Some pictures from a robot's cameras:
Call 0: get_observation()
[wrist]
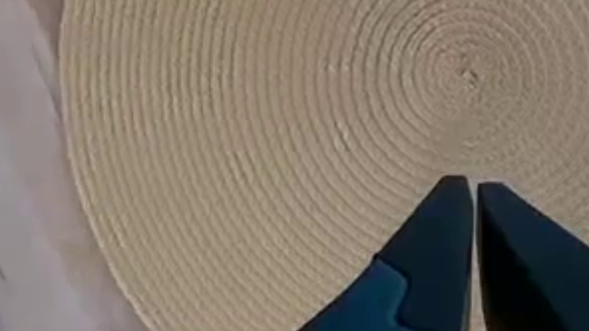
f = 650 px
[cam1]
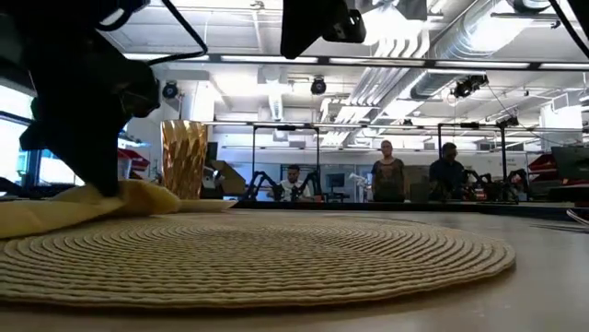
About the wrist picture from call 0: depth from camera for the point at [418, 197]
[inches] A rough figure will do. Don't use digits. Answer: eleven inches
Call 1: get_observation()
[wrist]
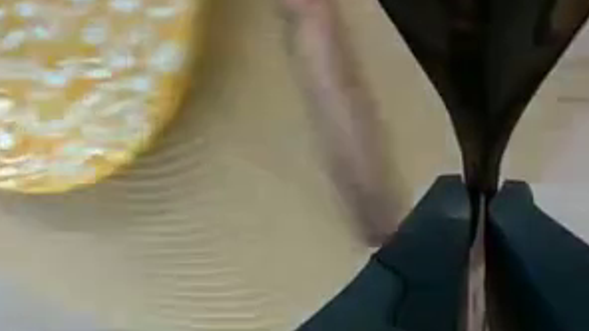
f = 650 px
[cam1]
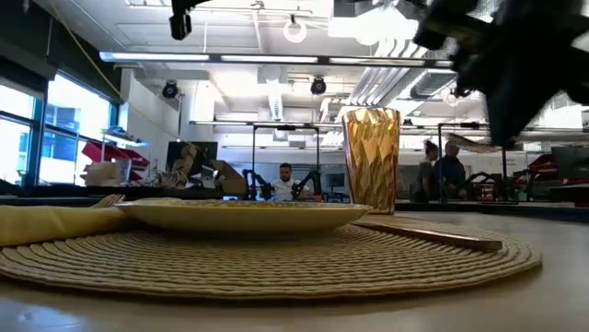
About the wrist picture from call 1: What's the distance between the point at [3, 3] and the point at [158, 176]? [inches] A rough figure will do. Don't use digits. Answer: three inches
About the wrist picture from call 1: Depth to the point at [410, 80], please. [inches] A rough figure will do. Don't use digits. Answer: seven inches
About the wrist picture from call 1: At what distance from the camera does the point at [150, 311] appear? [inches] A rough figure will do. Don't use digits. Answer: twelve inches
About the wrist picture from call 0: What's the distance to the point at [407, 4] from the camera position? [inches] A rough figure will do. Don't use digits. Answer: ten inches
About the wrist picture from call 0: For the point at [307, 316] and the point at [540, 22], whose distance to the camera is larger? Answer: the point at [307, 316]
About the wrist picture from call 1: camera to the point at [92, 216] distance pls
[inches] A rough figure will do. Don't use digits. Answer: eleven inches
